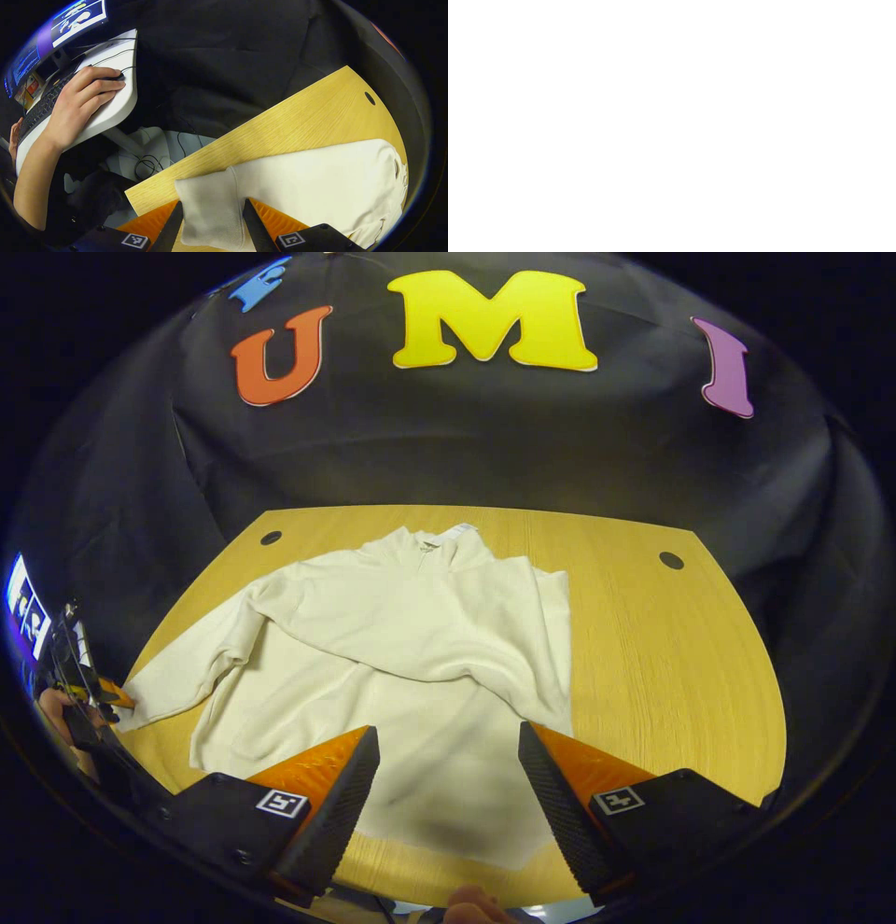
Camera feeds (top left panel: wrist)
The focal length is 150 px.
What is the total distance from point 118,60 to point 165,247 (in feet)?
1.31

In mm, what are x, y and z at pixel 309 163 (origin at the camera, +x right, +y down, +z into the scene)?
(108, 50, 156)

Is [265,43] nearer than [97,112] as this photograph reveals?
No

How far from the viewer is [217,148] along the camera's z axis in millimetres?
165

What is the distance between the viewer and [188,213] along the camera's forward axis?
0.12m

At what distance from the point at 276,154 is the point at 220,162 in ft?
0.22

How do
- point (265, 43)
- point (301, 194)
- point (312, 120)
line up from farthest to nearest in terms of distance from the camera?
point (265, 43) > point (312, 120) > point (301, 194)

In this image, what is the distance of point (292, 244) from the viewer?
4.7 centimetres

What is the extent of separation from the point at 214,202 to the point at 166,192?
0.171 ft

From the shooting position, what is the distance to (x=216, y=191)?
0.434 ft

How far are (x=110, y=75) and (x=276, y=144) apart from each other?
0.909 feet

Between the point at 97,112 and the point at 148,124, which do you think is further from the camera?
the point at 148,124

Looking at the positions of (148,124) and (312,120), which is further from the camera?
(148,124)

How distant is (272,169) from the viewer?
0.15m

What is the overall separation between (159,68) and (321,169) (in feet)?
2.60

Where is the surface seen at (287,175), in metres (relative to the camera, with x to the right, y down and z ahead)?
(0.073, 0.062, 0.148)

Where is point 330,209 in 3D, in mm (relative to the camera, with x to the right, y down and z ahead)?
(143, 115, 123)

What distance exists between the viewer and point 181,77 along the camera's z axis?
731mm

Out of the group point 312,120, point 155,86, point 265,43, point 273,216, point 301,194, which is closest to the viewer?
point 273,216

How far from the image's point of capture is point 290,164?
15.4 cm

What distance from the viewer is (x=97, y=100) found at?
0.480 ft

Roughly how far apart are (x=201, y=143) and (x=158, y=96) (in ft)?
1.54

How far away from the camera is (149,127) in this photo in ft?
3.37
